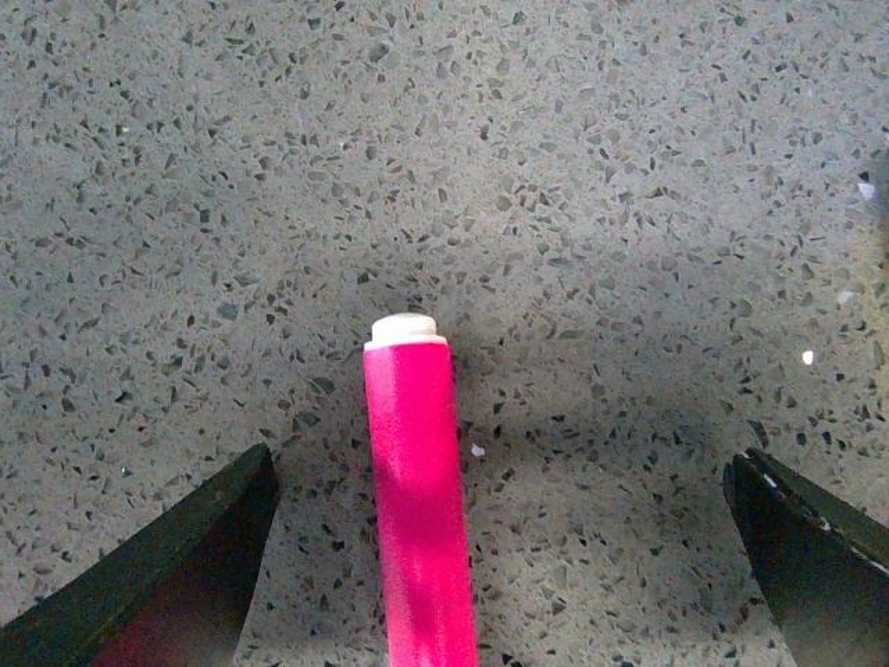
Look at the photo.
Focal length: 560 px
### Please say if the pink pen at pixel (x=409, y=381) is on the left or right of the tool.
Left

